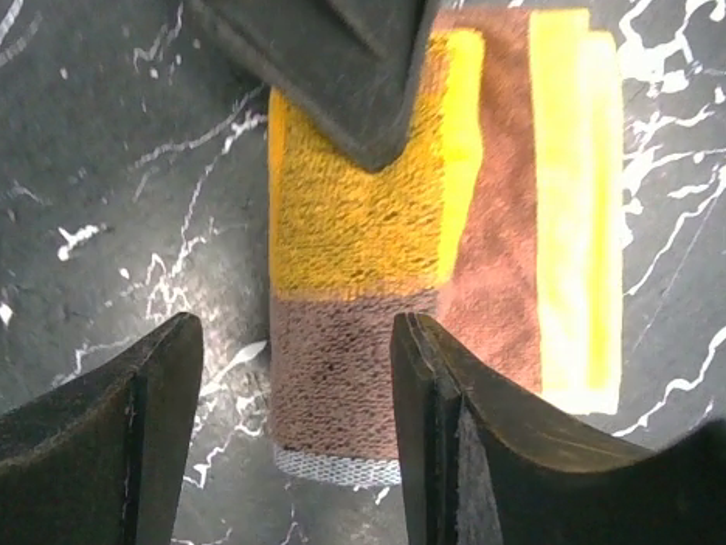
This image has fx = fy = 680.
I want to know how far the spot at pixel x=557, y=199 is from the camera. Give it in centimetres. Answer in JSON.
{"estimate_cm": 19.9}
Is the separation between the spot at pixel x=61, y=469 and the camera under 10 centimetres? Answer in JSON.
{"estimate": true}
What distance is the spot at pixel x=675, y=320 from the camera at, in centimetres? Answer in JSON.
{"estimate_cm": 22.9}
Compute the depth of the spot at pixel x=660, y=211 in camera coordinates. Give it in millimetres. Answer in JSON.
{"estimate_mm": 225}
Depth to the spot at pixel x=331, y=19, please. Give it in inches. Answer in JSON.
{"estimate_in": 5.9}
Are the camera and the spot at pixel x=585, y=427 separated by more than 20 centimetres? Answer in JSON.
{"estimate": false}
